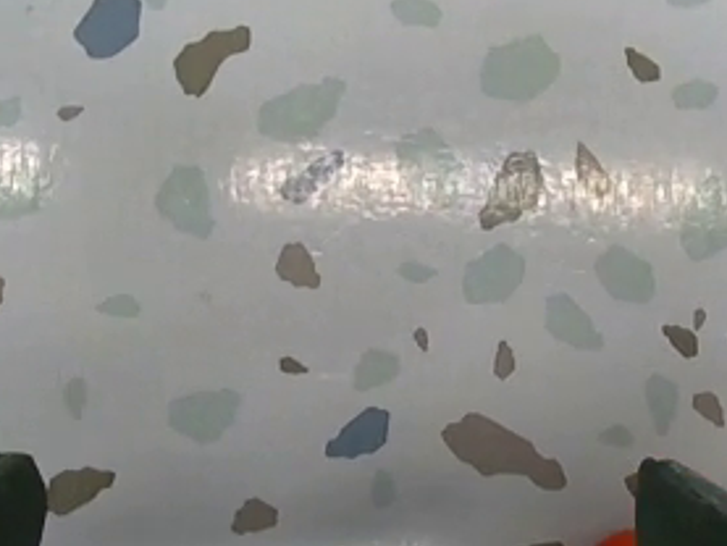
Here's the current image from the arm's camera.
point (x=143, y=32) distance to camera: 22 cm.
more distant: point (x=717, y=53) or point (x=24, y=500): Point (x=717, y=53).
point (x=678, y=303) camera distance: 24 cm.
distance camera to the bare speckled white table located at (x=326, y=69): 23 cm.
point (x=468, y=334) z distance from camera: 23 cm.
the bare speckled white table located at (x=326, y=69) / point (x=143, y=32) distance: 4 cm.
lens-to-point (x=282, y=418) distance: 22 cm.
point (x=717, y=53) to point (x=468, y=334) dist: 9 cm.
